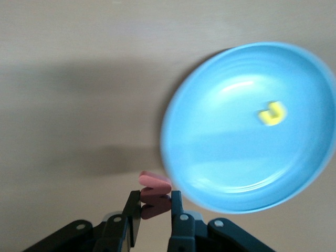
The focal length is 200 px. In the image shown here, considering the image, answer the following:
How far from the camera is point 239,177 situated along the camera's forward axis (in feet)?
0.833

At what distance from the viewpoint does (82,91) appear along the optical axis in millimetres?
212

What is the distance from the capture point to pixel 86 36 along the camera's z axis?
0.644ft

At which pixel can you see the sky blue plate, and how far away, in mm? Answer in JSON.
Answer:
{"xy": [210, 157], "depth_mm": 243}

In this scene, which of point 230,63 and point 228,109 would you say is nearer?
point 230,63

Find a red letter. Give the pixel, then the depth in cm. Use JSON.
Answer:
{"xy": [155, 184], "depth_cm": 14.6}

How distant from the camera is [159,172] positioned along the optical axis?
24.8cm

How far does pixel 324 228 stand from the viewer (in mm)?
299

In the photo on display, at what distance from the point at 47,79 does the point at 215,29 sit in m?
0.179

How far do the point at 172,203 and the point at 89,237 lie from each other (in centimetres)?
5.4

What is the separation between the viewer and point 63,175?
23.9cm

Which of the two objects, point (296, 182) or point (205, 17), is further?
point (296, 182)

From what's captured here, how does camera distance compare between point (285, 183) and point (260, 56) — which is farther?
point (285, 183)

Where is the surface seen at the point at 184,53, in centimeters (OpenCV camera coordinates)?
(1.6, -7.6, 20.9)

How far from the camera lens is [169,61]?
21.0cm

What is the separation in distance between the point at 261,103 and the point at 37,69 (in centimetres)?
24.0

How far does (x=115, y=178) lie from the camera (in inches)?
9.70

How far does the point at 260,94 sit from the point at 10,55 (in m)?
0.259

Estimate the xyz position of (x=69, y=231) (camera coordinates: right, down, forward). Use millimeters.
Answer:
(-52, 54, 104)

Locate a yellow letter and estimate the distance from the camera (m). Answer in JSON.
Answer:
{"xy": [271, 113], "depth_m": 0.229}
